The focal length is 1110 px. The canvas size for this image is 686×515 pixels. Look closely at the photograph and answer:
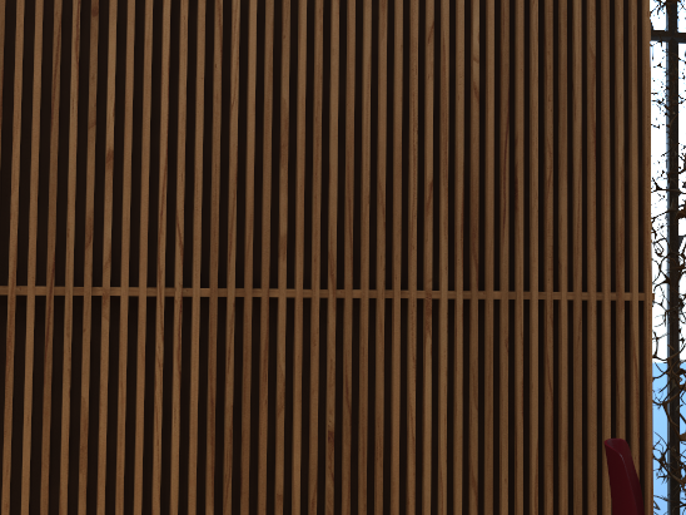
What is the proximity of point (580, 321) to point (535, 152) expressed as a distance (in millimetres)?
853

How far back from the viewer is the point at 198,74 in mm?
4903

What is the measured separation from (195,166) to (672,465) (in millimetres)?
3132

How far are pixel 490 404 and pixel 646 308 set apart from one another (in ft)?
3.17

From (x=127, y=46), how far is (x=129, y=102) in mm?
244

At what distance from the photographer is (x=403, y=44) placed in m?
5.27

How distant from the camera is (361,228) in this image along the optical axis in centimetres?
516

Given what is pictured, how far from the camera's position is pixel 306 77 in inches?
201

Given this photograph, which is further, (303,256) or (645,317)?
(645,317)

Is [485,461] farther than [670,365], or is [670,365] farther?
[670,365]

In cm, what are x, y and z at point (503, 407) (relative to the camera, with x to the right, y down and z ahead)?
(76, 71, 534)

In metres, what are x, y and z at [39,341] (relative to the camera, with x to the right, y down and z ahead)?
(-1.30, 0.36, 4.73)

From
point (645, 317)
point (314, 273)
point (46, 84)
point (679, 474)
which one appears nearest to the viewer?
point (46, 84)

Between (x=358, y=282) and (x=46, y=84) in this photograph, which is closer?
(x=46, y=84)

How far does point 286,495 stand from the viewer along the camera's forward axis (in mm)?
5057

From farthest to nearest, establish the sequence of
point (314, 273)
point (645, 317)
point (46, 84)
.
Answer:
1. point (645, 317)
2. point (314, 273)
3. point (46, 84)

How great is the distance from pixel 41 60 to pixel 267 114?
1.02 m

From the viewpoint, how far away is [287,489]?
16.6ft

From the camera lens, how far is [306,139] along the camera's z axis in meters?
5.11

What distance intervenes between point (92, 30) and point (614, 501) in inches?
121

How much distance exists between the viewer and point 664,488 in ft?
20.2

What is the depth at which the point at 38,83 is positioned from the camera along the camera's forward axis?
4.69 metres

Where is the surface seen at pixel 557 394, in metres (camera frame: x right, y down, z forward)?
(1.04, 0.66, 5.49)
